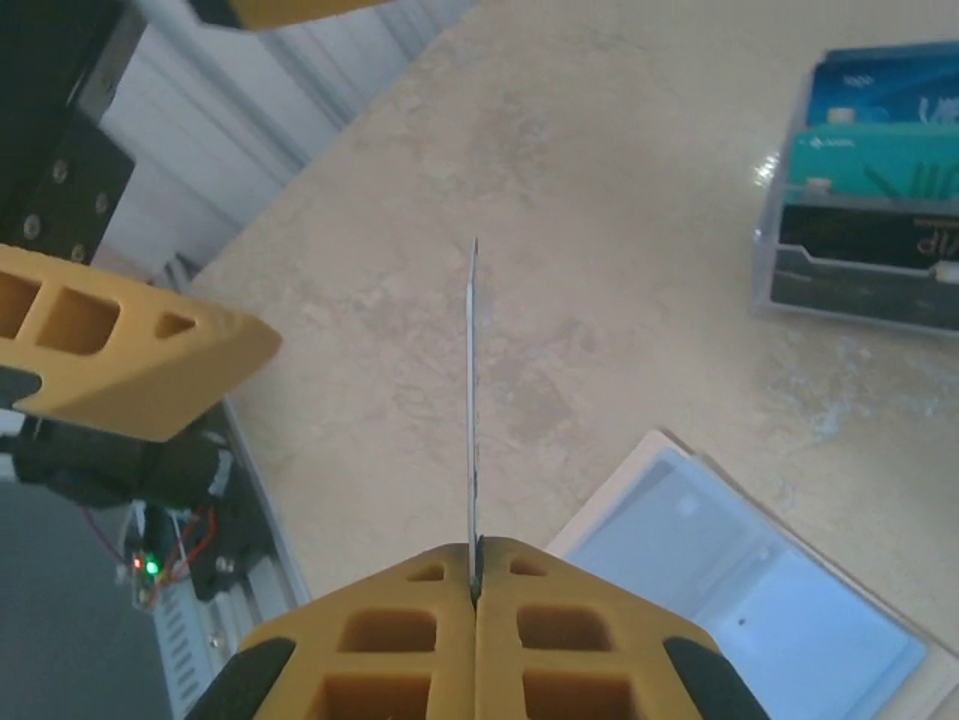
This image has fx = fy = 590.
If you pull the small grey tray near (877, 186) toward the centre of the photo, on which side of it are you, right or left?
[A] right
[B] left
B
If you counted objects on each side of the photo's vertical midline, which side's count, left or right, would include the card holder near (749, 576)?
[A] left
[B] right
B
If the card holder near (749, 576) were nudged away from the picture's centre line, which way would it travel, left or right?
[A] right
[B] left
A
